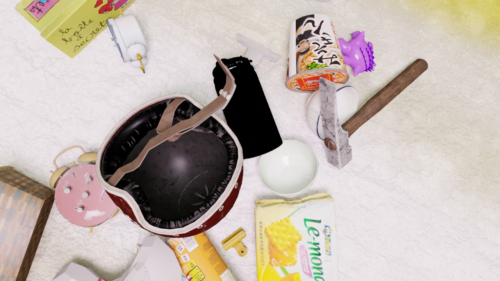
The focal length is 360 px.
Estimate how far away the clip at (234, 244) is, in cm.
71.1
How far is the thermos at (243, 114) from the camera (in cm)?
68.2
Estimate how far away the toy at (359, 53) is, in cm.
74.5
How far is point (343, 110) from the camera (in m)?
0.69
